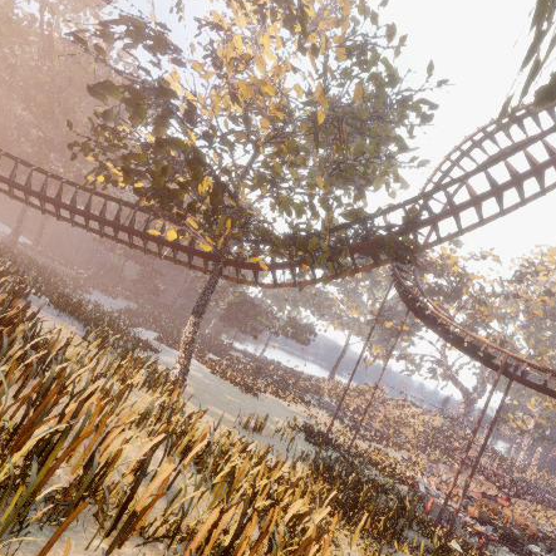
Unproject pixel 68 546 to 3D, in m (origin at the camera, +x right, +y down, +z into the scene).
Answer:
(-1.66, 2.13, 2.89)

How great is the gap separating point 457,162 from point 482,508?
2515cm

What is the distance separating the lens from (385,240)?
56.3 feet

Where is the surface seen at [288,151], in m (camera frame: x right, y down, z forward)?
(0.31, -4.68, 15.74)

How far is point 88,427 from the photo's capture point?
228 inches

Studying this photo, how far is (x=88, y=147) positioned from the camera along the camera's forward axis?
1858cm

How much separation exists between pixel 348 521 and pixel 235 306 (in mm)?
52171

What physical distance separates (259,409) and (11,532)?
24.8 metres

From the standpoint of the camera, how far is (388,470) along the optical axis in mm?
26762

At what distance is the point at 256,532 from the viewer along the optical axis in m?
7.68

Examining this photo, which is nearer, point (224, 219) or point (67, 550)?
point (67, 550)

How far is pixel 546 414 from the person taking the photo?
3103 inches

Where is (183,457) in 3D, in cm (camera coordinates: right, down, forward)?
(-220, 419, 885)

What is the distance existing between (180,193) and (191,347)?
774cm

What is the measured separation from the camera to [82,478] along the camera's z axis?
5.15 m

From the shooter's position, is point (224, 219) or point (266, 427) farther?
point (266, 427)

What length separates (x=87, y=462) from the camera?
5.71 m

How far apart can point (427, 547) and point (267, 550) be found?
9861 mm

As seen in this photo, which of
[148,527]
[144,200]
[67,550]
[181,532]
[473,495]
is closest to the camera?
[67,550]

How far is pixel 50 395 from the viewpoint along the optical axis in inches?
198

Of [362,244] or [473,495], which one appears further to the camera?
[473,495]

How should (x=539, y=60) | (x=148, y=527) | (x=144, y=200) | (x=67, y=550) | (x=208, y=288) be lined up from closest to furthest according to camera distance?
(x=67, y=550)
(x=539, y=60)
(x=148, y=527)
(x=144, y=200)
(x=208, y=288)

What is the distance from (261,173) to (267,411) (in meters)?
17.9
